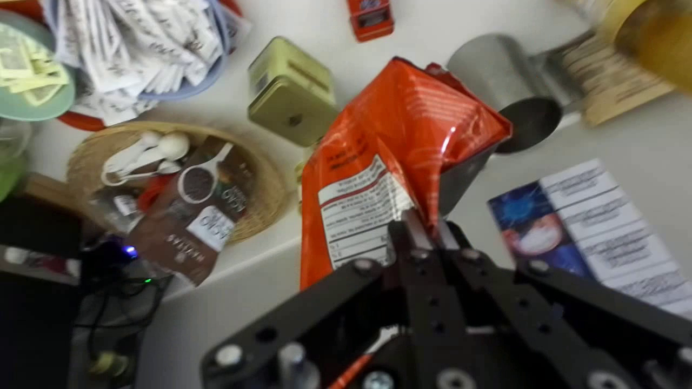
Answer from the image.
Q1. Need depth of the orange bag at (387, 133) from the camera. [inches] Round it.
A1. 7in.

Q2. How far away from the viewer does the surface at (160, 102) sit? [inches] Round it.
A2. 20in.

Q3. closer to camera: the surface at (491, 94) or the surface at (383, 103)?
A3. The surface at (383, 103).

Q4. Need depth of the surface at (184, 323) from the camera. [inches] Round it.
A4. 27in.

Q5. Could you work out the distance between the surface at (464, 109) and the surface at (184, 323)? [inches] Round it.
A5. 26in.

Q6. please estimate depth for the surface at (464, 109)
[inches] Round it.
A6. 6in.

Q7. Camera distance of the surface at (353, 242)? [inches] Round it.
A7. 7in.

